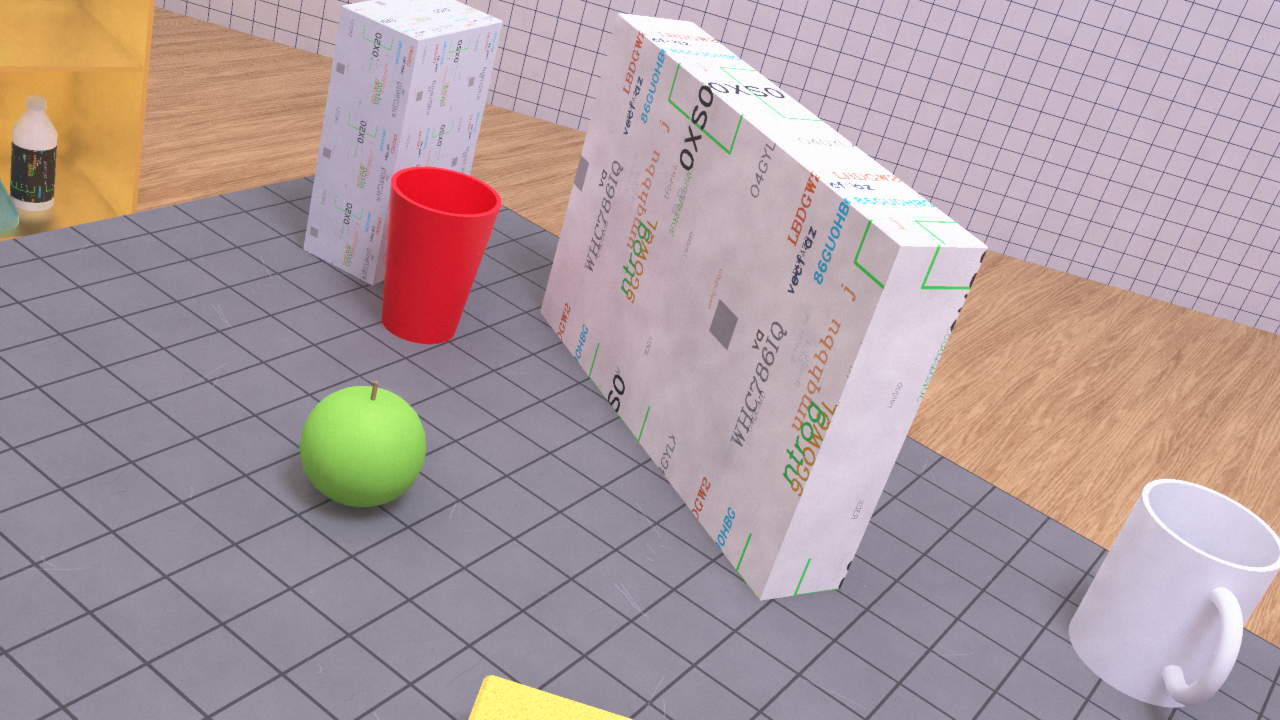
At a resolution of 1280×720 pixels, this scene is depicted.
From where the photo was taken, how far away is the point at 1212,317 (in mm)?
3228

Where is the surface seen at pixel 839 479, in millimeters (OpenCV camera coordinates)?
(100, 60, 671)

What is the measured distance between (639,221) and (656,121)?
6.0 centimetres

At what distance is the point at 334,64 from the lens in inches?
32.70

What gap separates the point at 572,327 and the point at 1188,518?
38.6 cm

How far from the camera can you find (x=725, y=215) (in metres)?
0.714

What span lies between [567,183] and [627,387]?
2.118 meters

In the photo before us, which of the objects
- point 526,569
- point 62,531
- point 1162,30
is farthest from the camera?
point 1162,30

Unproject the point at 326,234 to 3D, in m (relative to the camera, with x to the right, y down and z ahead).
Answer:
(-0.207, -0.083, 0.880)

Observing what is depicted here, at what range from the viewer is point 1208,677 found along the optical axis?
0.656 meters

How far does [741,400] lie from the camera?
2.315 ft

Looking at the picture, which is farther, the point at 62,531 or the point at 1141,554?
the point at 1141,554

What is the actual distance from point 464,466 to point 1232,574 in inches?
15.78

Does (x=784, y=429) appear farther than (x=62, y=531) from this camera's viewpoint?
Yes

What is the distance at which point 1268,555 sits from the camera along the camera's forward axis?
2.309 feet

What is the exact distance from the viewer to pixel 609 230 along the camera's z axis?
0.821 m

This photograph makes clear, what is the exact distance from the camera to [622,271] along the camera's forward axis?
2.654 ft

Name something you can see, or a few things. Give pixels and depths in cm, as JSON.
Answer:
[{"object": "box", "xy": [394, 117], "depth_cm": 82.3}, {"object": "cup", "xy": [434, 250], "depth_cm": 79.1}]
